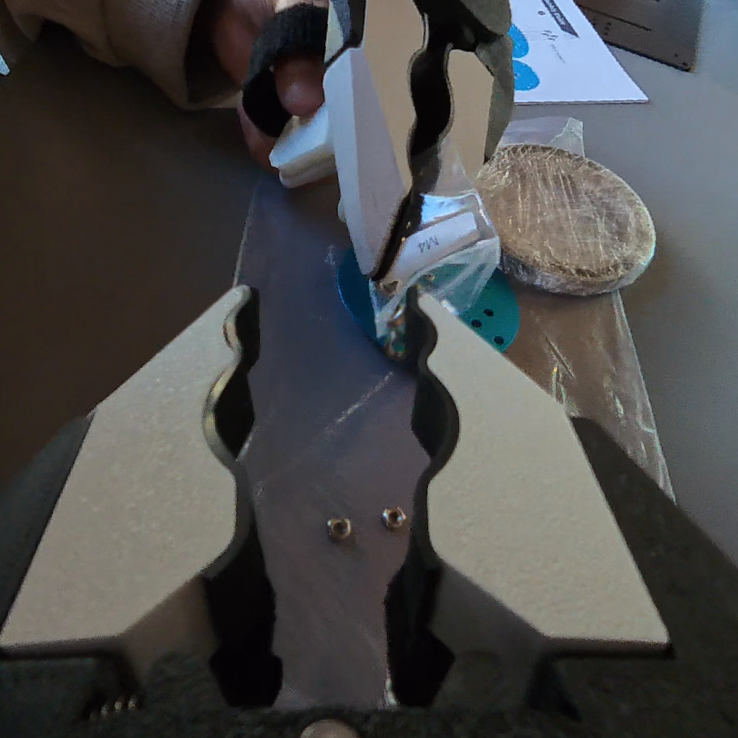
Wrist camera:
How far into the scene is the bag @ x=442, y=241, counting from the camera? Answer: 6.2 inches
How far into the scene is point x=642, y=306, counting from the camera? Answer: 10.8 inches
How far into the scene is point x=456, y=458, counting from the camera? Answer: 3.4 inches
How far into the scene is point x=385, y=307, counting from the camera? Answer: 6.5 inches
